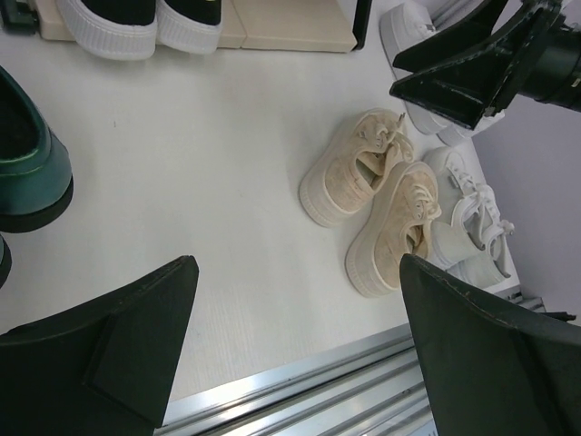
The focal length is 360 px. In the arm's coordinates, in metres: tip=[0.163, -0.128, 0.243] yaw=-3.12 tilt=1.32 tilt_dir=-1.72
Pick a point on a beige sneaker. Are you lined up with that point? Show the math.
Beige sneaker: pixel (369, 143)
Spot straight below the gripper: (158, 319)
Offset right in the image ≈ 0.213 m
Offset up in the image ≈ 0.229 m
Image right, in the arm's axes = (cos(yaw), sin(yaw)) = (cos(-3.12), sin(-3.12)) = (-1.000, -0.022)
Image up, in the arm's axes = (-sin(yaw), cos(yaw)) = (0.022, -1.000)
Move = offset right × image right + offset up × image up = 0.213 × (-1.000, -0.022) + 0.229 × (0.022, -1.000) = (-0.208, -0.234) m
Goal = tip + move = (0.163, -0.128) + (-0.208, -0.234) = (-0.045, -0.362) m
Distance to move = √((-0.208)² + (-0.234)²) = 0.313 m
Lined up (within 0.02 m)? 0.313 ≥ 0.02, so no
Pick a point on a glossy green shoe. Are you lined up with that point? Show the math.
Glossy green shoe: pixel (34, 163)
Spot straight below the gripper: (158, 319)
Offset right in the image ≈ -0.113 m
Offset up in the image ≈ 0.078 m
Image right, in the arm's axes = (cos(yaw), sin(yaw)) = (cos(-3.12), sin(-3.12)) = (-1.000, -0.022)
Image up, in the arm's axes = (-sin(yaw), cos(yaw)) = (0.022, -1.000)
Move = offset right × image right + offset up × image up = -0.113 × (-1.000, -0.022) + 0.078 × (0.022, -1.000) = (0.115, -0.076) m
Goal = tip + move = (0.163, -0.128) + (0.115, -0.076) = (0.278, -0.204) m
Distance to move = √(0.115² + (-0.076)²) = 0.138 m
Lined up (within 0.02 m)? 0.138 ≥ 0.02, so no
